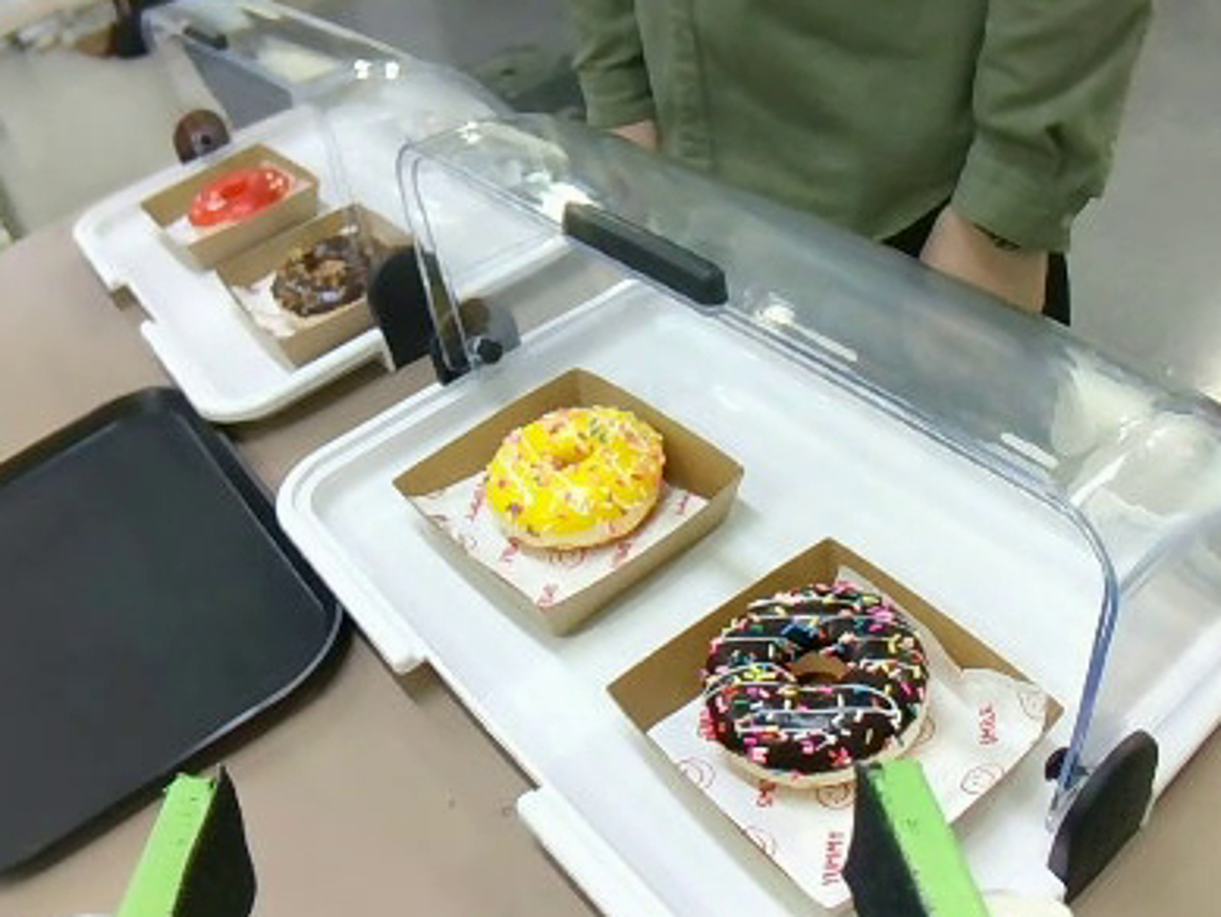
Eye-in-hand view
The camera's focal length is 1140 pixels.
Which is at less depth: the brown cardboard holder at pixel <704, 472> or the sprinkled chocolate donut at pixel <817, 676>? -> sprinkled chocolate donut
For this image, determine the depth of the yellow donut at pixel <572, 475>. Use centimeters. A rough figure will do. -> 57
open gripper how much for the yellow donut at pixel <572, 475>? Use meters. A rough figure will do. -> 0.09
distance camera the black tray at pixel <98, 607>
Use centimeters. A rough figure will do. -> 61
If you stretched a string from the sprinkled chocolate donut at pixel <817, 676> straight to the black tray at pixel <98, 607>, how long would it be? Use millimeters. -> 416
